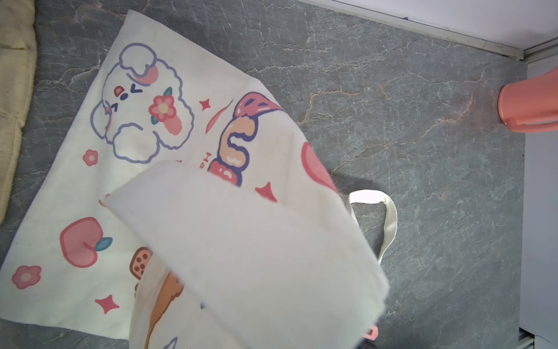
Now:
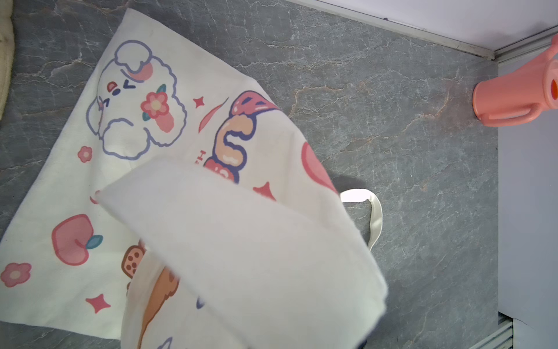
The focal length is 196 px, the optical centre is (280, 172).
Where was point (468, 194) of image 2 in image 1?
[489, 203]
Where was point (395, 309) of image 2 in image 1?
[409, 321]
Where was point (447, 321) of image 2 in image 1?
[463, 336]
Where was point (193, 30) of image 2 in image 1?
[208, 34]
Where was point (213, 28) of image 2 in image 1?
[228, 32]
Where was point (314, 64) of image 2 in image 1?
[329, 68]
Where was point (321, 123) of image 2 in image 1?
[336, 128]
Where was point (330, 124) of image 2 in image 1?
[345, 129]
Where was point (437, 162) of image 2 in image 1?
[458, 169]
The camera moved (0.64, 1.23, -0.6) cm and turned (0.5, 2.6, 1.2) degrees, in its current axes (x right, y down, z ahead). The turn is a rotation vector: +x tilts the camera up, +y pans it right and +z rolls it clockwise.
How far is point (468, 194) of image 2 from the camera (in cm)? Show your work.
Same point in image 1: (489, 203)
Lens distortion: small
With the camera's turn undone = (489, 203) rotated by (-0.5, -2.6, -1.2) degrees = (472, 199)
Parallax in y = 199 - 194 = 5 px, too small to triangulate
Depth ~ 49.9 cm
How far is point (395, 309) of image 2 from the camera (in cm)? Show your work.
Same point in image 1: (409, 321)
Lens distortion: small, but non-square pixels can throw off triangulation
Depth ~ 41.3 cm
